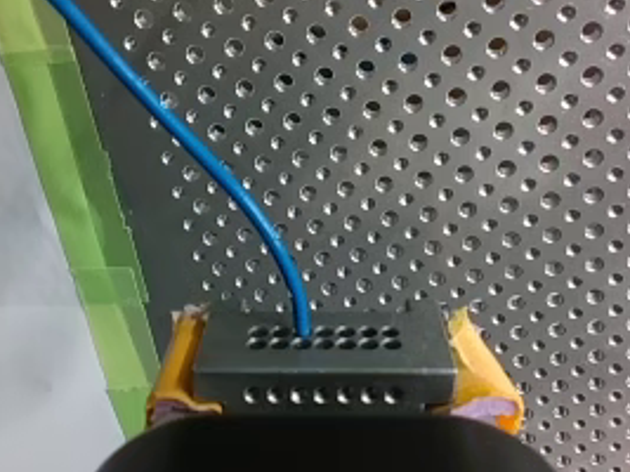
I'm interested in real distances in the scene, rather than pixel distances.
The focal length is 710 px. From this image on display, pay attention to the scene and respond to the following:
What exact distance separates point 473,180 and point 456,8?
0.084 metres

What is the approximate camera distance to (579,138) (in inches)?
13.38

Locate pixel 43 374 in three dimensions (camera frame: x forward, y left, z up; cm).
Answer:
(46.7, 17.9, -9.1)

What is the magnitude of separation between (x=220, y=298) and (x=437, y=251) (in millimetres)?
129

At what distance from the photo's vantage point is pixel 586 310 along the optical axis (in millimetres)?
386

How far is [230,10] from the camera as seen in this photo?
0.332 m

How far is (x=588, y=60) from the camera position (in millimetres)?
322

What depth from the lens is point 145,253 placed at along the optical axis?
405mm

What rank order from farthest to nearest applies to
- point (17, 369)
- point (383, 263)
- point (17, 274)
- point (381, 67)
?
point (17, 369) > point (17, 274) > point (383, 263) > point (381, 67)

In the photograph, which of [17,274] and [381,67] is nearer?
[381,67]

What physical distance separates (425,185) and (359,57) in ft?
0.242

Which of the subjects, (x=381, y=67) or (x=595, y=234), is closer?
(x=381, y=67)

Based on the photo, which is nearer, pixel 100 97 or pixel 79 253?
pixel 100 97

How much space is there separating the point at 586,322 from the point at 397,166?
13.7 centimetres

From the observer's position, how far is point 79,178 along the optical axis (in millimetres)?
386

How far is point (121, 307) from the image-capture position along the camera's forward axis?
0.427 m

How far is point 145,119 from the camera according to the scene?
1.196 feet

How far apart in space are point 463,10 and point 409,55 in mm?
32

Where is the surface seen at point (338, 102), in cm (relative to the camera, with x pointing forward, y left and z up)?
(34.6, -1.1, 6.5)

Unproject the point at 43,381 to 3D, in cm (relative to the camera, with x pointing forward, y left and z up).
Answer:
(47.1, 18.0, -9.6)

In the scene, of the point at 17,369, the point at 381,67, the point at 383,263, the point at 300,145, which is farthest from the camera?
the point at 17,369

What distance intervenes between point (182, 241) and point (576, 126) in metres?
0.214

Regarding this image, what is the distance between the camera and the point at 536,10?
1.032 feet
